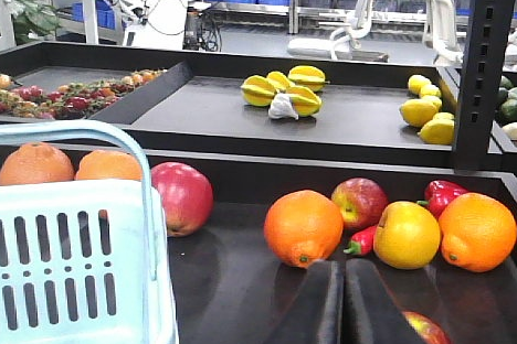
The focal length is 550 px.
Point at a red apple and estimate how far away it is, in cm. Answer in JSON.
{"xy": [185, 190], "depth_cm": 69.3}
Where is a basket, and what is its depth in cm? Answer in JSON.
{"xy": [84, 324], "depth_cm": 52.4}
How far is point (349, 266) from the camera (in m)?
0.113
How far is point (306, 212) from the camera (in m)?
0.647
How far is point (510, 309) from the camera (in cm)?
61.1
